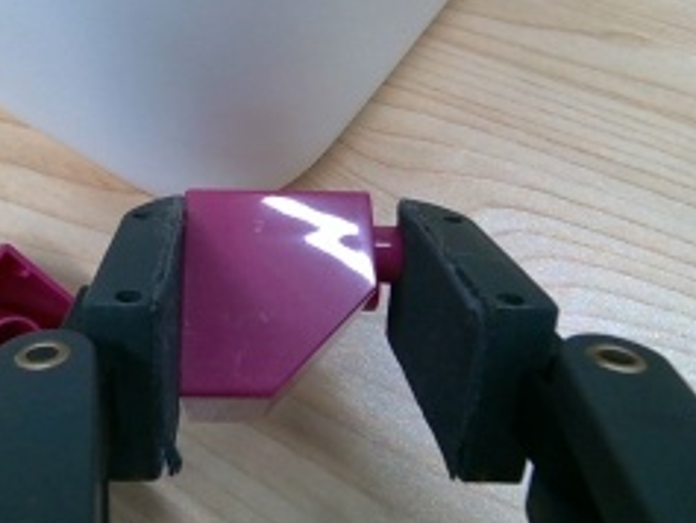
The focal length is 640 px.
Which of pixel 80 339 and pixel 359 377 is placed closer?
pixel 80 339

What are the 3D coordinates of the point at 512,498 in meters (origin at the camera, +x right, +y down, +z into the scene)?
(0.032, 0.047, 0.136)

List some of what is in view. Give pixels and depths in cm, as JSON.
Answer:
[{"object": "glossy magenta sloped plastic brick", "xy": [265, 289], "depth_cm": 9.5}]

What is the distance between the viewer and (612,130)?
0.579ft

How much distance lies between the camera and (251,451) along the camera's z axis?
0.136 m

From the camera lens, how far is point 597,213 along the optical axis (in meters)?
0.165

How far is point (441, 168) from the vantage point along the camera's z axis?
0.169 meters

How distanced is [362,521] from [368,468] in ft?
0.034

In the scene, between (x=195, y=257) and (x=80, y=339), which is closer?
(x=80, y=339)

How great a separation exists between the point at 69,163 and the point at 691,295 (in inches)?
6.14

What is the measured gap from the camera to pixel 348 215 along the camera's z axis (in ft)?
0.336

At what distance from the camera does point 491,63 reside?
185 mm

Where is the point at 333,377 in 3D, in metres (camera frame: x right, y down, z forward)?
(-0.004, 0.026, 0.144)

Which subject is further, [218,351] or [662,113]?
[662,113]

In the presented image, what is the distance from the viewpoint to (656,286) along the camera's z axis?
0.518 ft

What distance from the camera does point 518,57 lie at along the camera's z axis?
0.186m

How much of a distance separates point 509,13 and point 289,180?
0.093m

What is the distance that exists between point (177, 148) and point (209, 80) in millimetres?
22
